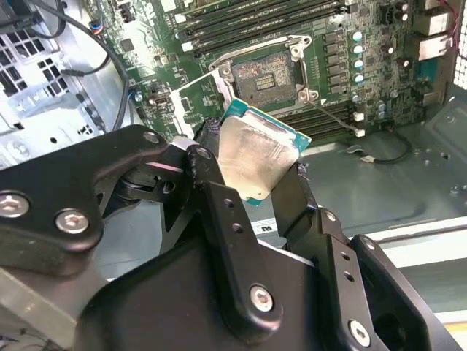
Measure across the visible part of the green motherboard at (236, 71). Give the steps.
Physical size ≈ 29.4 cm
Edge pixels: (128, 71), (418, 71)
Apparent size = 418 - 128 = 290 px
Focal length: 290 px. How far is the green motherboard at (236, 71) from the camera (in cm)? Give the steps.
Depth = focal length × physical size / apparent size = 290 × 29.4 / 290 = 29.4 cm
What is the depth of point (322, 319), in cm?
7.2
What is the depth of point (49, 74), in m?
0.287
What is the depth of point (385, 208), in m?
0.243
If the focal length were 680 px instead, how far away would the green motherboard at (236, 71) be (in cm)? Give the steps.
Depth = focal length × physical size / apparent size = 680 × 29.4 / 290 = 68.9 cm
